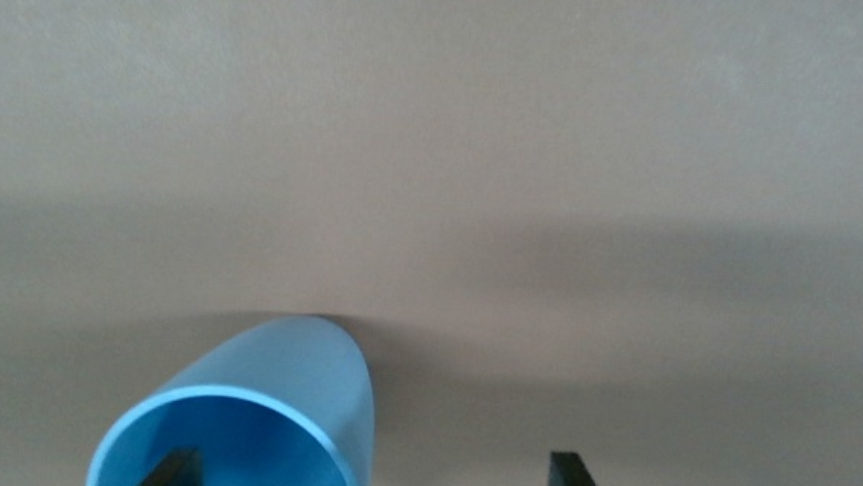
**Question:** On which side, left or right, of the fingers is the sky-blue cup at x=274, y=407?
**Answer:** left

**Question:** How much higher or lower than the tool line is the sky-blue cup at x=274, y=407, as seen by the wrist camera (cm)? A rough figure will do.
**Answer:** 2 up

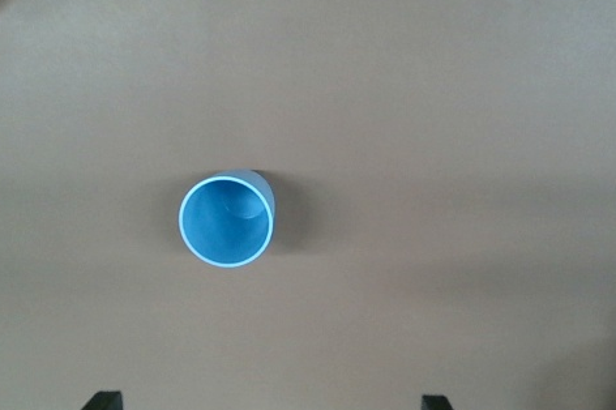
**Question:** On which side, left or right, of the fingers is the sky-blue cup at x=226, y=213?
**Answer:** left

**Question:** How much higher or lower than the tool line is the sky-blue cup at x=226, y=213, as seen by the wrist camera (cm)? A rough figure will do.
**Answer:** 3 up

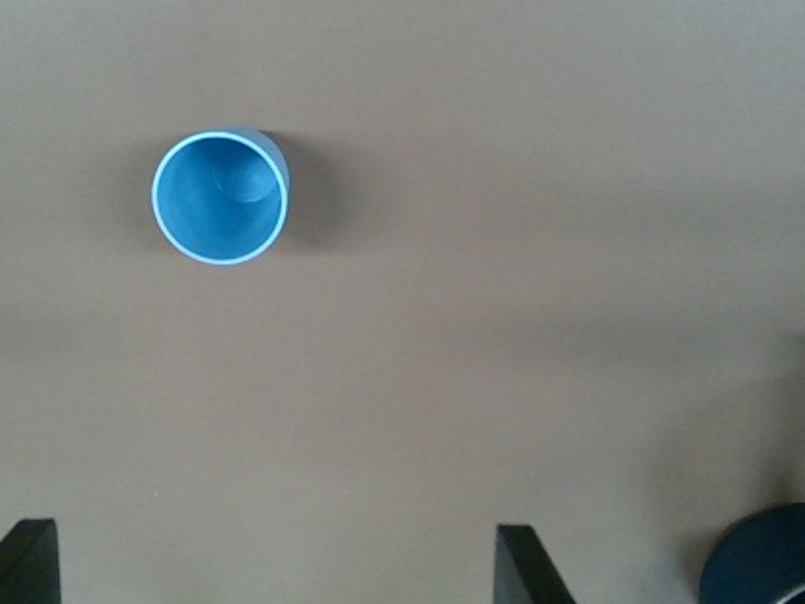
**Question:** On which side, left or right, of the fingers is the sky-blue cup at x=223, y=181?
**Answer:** left

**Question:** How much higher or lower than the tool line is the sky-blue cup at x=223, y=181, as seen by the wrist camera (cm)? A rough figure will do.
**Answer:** 8 up

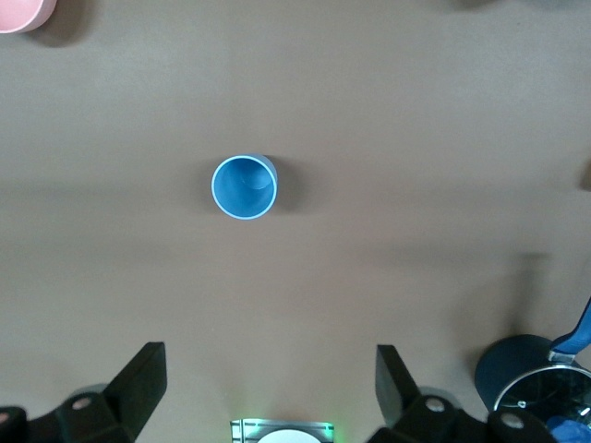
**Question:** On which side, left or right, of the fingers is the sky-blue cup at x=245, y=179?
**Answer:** left

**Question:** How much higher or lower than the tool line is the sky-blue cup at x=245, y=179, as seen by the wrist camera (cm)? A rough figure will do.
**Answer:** 8 up

